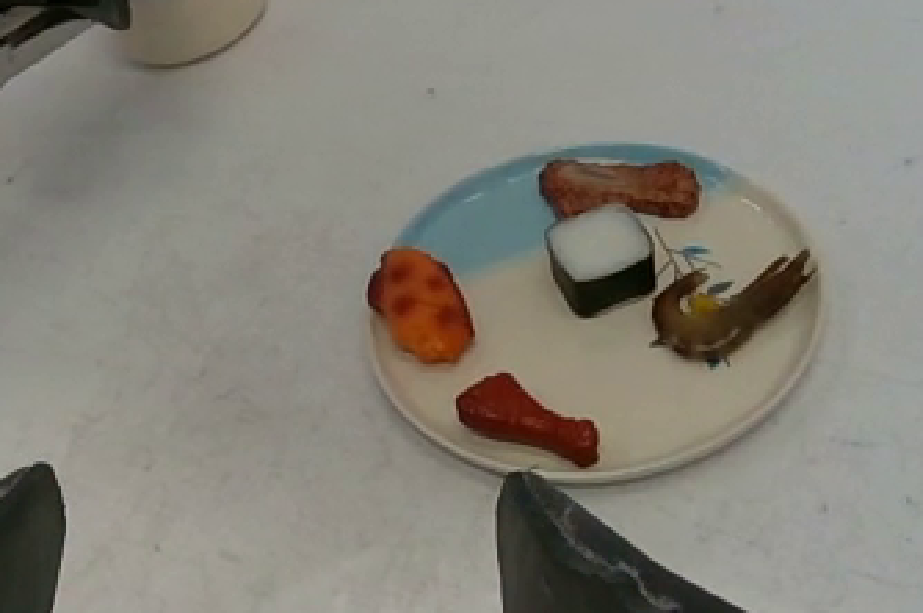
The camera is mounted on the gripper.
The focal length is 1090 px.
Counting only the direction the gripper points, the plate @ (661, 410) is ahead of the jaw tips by 20 cm.
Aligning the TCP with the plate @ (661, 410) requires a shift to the right.
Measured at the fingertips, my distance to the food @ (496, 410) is 32 cm.
